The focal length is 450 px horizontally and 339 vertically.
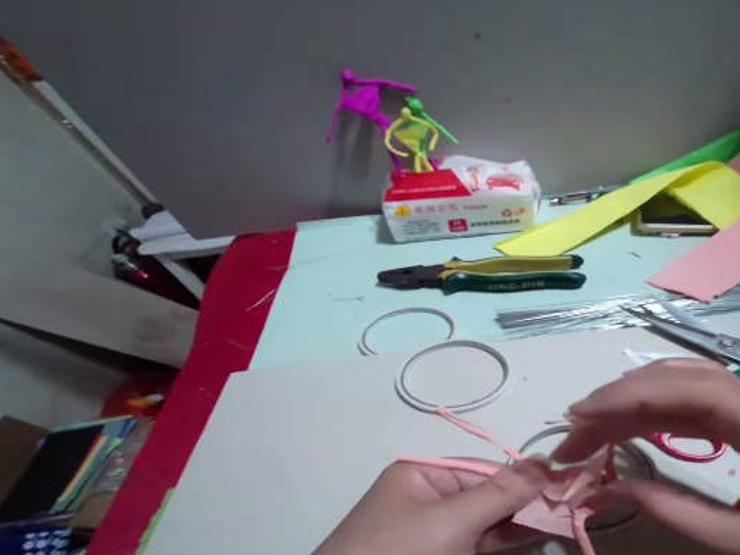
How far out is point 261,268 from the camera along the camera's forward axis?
58.6cm

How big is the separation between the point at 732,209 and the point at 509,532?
468 millimetres

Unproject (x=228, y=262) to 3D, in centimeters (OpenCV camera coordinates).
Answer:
(-16.5, -1.6, 64.2)

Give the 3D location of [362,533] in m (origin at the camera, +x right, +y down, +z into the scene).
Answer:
(-0.006, 0.121, 0.144)

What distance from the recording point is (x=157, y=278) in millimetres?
1783

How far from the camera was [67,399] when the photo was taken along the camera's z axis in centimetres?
142.9

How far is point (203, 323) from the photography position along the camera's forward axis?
525 millimetres

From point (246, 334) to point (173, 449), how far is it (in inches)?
6.19

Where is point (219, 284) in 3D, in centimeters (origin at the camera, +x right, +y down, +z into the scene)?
(-16.6, 1.8, 59.6)

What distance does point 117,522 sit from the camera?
30.0 centimetres

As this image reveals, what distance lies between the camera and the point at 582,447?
5.82 inches

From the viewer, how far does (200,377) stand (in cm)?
42.5

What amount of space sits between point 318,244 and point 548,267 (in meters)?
0.28

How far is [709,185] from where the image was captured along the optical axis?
17.72 inches

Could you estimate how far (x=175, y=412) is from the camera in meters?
0.39

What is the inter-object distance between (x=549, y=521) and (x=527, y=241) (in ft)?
1.29
